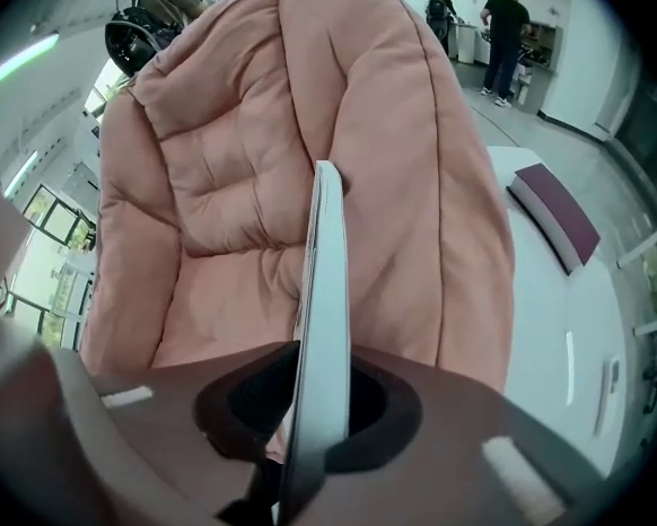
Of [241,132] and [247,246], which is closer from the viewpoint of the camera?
[241,132]

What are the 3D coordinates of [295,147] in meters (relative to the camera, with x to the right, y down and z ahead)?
(-0.048, -0.175, 0.227)

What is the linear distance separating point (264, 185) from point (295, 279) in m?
0.171

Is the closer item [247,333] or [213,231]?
[247,333]

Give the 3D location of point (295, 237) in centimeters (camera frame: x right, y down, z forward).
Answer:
(-5.9, -4.5, 30.0)

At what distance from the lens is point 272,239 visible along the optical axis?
12.35 inches

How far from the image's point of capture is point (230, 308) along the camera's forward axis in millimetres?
285

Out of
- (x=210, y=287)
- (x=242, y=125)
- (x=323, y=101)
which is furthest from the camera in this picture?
(x=210, y=287)

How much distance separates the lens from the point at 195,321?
0.271 m

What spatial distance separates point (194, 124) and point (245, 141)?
0.466ft

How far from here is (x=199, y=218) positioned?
306 millimetres

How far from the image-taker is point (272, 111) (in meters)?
0.199

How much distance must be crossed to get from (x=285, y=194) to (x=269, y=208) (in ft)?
0.131

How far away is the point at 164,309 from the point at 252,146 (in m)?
0.370

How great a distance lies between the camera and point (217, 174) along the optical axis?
0.902ft

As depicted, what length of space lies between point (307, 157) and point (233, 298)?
0.279 m

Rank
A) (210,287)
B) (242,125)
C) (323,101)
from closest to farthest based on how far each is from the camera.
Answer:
1. (323,101)
2. (242,125)
3. (210,287)

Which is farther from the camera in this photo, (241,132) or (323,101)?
(241,132)

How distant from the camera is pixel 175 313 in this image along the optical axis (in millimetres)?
274

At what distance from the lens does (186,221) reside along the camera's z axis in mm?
306

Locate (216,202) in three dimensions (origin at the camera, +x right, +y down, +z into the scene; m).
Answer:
(-0.228, -0.125, 0.299)

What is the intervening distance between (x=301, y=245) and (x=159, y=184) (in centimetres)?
35.9

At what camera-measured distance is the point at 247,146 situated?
0.238 metres
